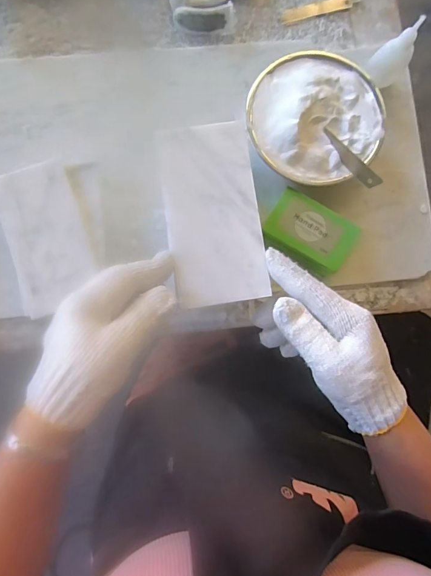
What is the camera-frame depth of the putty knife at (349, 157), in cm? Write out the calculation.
Edge pixels: (323, 131), (380, 184)
Physical size parallel to the image plane: about 8.5 cm
Size in pixels = sqrt((380 - 323)^2 + (184 - 131)^2) = 78 px
Focal length: about 380 px
Distance = focal length * physical size / size in pixels = 380 * 8.5 / 78 = 41.4 cm
